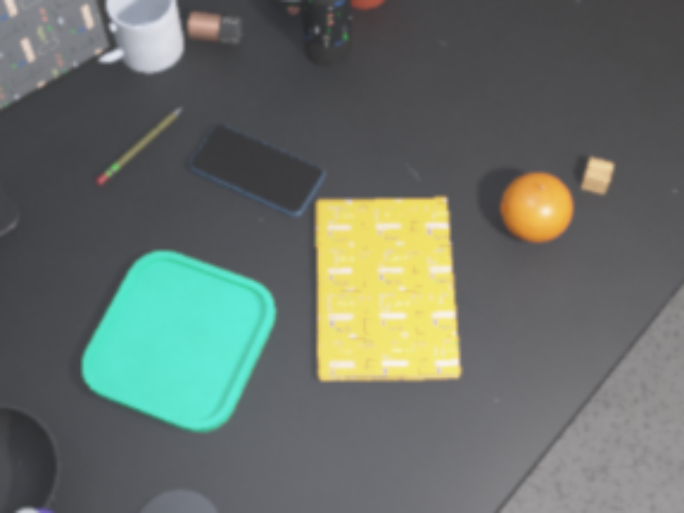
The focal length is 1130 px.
camera to the mug at (143, 8) distance pls
[meters] Format: JSON
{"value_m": 1.41}
camera to the book at (385, 290) distance pls
[meters] Format: JSON
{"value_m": 1.25}
which is nearer, pixel (682, 374) or pixel (84, 347)
Format: JSON
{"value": "pixel (84, 347)"}
Quick one: depth of pixel (3, 72)? [meters] Format: JSON
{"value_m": 1.21}
Checking: how far is pixel (404, 321) from my camera right now? [meters] Format: JSON
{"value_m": 1.23}
What's the camera's distance to pixel (393, 345)? [meters] Format: JSON
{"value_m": 1.21}
